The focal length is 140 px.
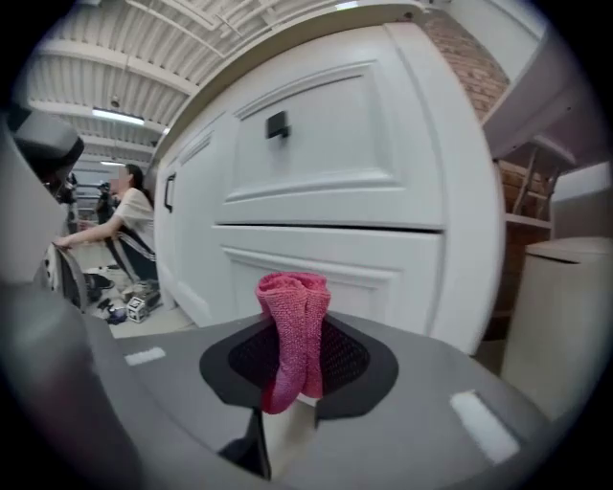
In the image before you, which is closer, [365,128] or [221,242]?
[365,128]

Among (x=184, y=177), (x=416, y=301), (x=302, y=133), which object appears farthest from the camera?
(x=184, y=177)

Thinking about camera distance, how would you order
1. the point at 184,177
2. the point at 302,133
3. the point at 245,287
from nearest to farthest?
the point at 302,133, the point at 245,287, the point at 184,177

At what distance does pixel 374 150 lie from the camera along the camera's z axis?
0.104 metres

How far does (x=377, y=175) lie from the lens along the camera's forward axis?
103 mm

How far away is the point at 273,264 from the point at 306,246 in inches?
1.88

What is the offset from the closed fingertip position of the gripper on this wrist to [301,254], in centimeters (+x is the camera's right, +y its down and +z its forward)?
(0.2, -4.3, 3.2)

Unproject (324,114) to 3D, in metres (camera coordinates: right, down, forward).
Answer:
(0.018, -0.133, 0.120)

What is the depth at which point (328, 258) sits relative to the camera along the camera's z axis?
0.126 metres

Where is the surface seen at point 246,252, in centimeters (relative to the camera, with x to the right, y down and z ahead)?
(-7.6, 1.1, 17.6)

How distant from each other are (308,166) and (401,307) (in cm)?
15.3

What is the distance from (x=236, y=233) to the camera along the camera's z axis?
18.5 cm

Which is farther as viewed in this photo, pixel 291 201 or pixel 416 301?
pixel 291 201

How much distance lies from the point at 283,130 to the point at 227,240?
0.163 m

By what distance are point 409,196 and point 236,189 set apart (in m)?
0.203

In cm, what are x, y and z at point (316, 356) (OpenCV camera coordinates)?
(0.7, 8.3, 9.0)

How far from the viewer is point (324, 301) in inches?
3.45

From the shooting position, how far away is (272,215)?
0.505 feet

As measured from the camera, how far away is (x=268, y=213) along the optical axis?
156mm

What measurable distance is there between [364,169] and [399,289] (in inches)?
4.00

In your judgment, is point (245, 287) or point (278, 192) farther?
point (245, 287)

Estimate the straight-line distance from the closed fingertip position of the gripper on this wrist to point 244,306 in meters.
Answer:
0.124

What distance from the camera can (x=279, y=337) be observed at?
3.50 inches

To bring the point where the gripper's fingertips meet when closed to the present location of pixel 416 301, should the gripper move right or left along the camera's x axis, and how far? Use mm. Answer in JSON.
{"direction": "right", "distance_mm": 95}

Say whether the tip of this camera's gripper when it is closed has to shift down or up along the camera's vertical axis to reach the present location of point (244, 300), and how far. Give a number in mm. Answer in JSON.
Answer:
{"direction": "down", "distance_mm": 28}

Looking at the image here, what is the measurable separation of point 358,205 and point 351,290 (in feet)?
0.239

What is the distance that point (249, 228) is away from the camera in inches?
6.71
